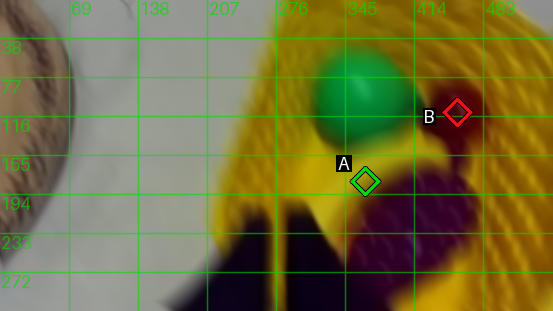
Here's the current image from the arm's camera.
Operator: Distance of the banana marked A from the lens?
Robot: 12.9 inches or so.
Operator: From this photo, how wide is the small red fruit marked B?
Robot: Looks like 1.7 inches.
